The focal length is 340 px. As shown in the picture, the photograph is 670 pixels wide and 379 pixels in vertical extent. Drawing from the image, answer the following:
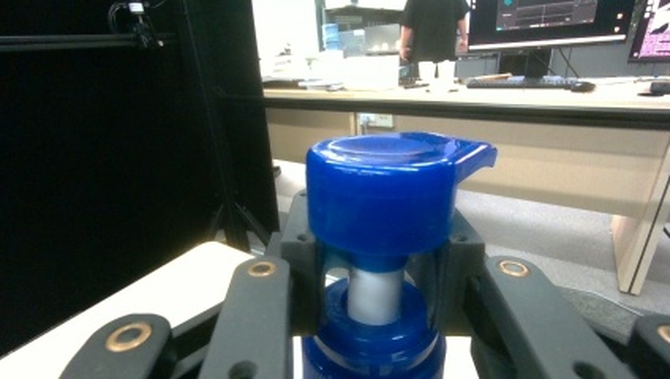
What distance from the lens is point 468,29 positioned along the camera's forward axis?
63.23 inches

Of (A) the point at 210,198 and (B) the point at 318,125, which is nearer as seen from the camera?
(A) the point at 210,198

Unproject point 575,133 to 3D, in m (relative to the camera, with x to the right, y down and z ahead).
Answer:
(0.883, -0.205, 1.247)

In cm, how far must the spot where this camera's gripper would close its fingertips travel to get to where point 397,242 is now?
4.2

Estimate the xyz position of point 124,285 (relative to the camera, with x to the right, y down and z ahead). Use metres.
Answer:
(-0.815, 0.371, 1.322)

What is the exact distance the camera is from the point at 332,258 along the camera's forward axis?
0.272 ft

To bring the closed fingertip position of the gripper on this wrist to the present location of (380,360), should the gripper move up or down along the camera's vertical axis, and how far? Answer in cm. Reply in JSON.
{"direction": "down", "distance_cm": 3.2}

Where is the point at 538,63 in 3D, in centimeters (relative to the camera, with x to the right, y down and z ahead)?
(98.3, -60.7, 164.7)

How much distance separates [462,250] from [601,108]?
0.96 meters

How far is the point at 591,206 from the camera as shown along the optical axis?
1321mm

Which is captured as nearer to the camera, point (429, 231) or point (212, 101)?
point (429, 231)

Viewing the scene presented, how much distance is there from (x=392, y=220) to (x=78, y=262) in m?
1.44

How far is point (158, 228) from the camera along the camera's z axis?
1.39m

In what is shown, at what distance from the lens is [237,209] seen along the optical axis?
5.060 feet

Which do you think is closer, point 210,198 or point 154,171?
point 154,171

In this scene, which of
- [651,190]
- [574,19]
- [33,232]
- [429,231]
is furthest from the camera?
[574,19]

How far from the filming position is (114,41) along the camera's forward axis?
3.634 feet

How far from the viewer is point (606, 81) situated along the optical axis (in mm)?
1497

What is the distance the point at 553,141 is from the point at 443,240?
4.827ft

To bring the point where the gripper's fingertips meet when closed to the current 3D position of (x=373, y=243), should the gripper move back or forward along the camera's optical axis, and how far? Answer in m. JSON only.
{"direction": "back", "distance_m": 0.042}

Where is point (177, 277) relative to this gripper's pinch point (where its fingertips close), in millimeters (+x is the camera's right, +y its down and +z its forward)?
(-271, 140, 460)

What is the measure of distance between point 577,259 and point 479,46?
1094 millimetres

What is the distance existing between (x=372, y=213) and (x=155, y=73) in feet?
4.69

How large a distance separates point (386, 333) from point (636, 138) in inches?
59.36

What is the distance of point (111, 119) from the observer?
1.17 m

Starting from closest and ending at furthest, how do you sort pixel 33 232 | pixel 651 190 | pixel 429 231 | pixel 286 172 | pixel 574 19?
pixel 429 231, pixel 33 232, pixel 651 190, pixel 574 19, pixel 286 172

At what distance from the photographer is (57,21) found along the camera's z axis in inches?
39.83
